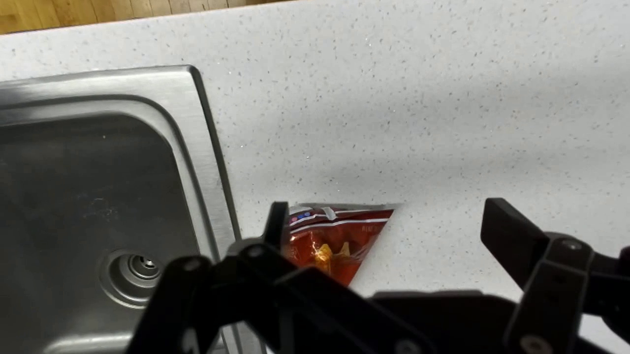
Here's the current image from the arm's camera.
Seen from the camera, of the point at x=542, y=118 and the point at x=6, y=158 the further one is the point at x=6, y=158.
In camera coordinates, the point at x=508, y=295 has a depth of forty-two centimetres.
The depth of the point at x=344, y=181 is thirty-seven centimetres.
Seen from the camera, the point at x=386, y=208 lies at a depth of thirty-eight centimetres.
The point at x=163, y=114 lies at roughly thirty-four centimetres from the camera.
